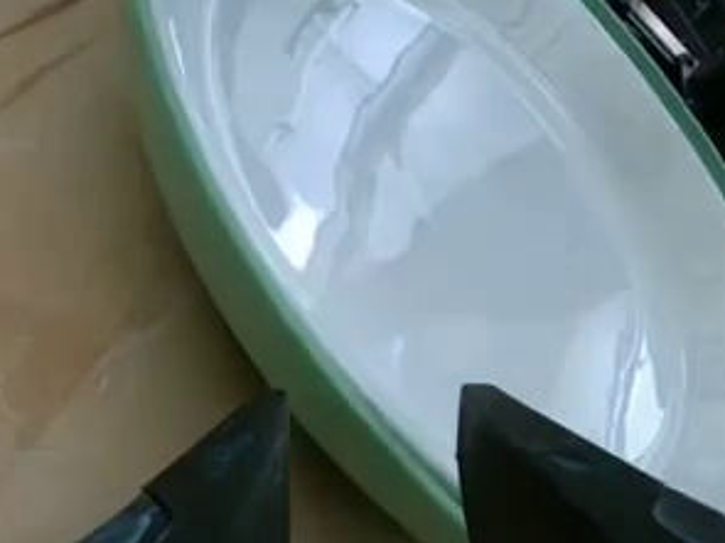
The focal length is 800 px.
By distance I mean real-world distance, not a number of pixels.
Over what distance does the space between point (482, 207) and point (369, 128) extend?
0.039 meters

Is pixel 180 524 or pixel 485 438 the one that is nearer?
pixel 180 524

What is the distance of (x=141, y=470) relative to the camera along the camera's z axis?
13.1cm

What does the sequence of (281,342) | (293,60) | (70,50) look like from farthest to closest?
(293,60)
(70,50)
(281,342)

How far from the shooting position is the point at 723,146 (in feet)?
1.239

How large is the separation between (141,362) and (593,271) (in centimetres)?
14.8

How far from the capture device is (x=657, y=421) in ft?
0.723

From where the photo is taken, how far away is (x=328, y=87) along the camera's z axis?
205mm

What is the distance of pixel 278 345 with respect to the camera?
124 mm

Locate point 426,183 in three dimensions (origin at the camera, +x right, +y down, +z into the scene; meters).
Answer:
(0.016, -0.023, 0.213)

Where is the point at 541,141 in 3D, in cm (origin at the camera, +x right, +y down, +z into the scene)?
(5.6, -4.1, 26.2)

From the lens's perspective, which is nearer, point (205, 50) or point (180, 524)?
point (180, 524)

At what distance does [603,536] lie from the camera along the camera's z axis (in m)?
0.067

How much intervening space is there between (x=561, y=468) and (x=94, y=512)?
7.6cm

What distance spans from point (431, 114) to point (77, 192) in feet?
0.367

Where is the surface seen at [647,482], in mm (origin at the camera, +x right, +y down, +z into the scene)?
(27, 20, 78)

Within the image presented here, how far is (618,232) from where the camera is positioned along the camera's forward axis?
26.3cm

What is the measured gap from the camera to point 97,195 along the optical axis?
15.4cm

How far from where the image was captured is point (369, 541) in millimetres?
158

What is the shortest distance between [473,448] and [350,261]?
0.285 feet

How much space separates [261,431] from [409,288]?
102 mm

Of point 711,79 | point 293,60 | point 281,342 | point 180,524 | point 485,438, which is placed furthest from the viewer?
point 711,79

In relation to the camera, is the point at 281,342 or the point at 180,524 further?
the point at 281,342
